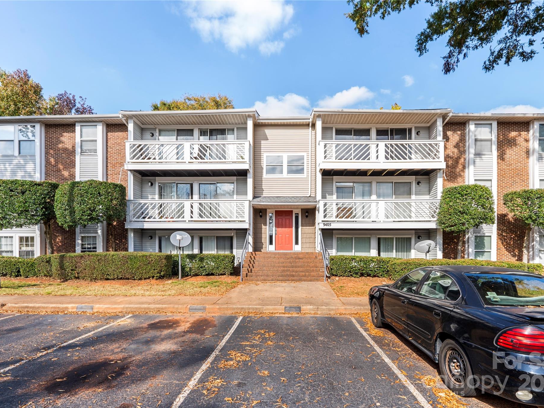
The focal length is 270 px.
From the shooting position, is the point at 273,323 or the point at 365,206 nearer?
the point at 273,323

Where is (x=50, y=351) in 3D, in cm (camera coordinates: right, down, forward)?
(-397, 265, 504)

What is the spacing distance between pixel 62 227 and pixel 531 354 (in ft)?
57.8

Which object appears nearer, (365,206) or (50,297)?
(50,297)

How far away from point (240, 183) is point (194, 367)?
10790 millimetres

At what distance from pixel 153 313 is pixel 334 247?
29.3 ft

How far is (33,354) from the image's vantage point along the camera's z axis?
195 inches

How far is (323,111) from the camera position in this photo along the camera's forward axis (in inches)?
507

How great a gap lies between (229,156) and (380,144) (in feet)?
24.0

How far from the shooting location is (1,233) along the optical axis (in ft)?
47.5

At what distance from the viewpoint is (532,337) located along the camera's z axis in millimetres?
2636

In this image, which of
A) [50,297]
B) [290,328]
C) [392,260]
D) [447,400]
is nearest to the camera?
[447,400]

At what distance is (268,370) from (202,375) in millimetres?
969

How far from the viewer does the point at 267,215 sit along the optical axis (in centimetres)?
1425

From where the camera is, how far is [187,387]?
3.72 meters

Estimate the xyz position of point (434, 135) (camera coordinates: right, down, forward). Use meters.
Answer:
(8.14, -3.43, 13.02)

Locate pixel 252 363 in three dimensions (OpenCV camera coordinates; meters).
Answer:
(-0.31, 2.58, 4.38)

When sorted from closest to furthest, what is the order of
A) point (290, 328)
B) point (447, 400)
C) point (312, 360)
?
point (447, 400) → point (312, 360) → point (290, 328)

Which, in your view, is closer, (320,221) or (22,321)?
(22,321)

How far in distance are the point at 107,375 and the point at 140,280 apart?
790cm

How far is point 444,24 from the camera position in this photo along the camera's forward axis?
343 inches

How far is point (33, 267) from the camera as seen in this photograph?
39.7ft

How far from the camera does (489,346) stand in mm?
2844
